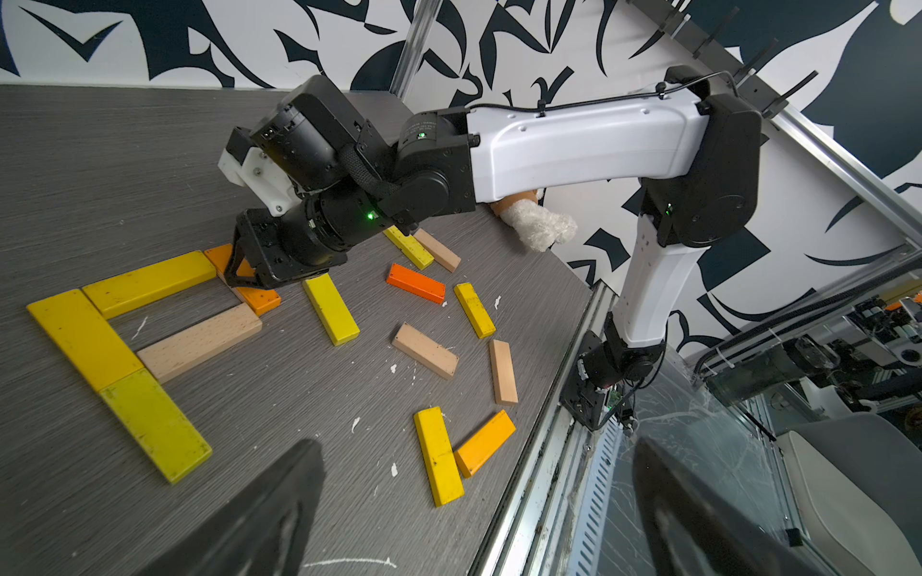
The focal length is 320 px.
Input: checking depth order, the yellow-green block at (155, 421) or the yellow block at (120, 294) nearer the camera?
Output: The yellow-green block
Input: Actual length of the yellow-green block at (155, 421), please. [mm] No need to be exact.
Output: ~89 mm
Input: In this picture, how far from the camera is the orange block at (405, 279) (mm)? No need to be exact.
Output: ~476 mm
